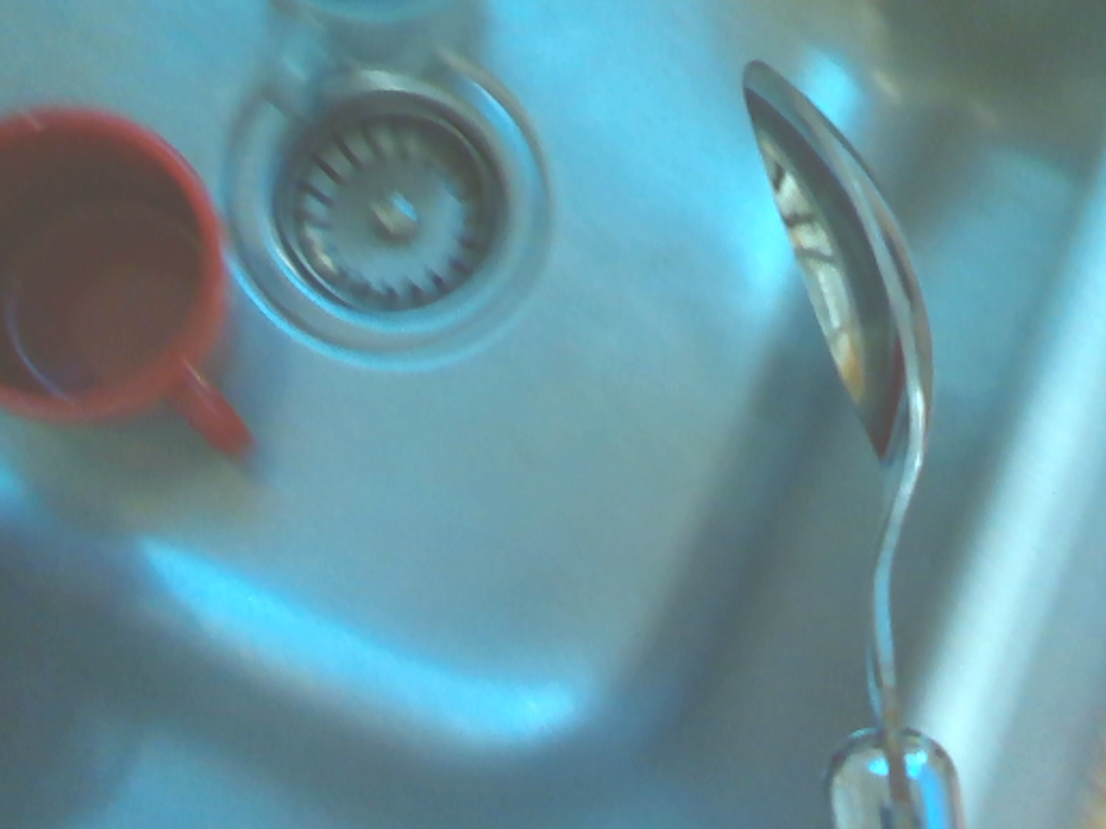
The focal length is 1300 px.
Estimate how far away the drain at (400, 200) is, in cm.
48.2
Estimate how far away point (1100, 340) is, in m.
0.305
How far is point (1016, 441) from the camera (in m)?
0.305
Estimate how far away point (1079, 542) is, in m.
0.298
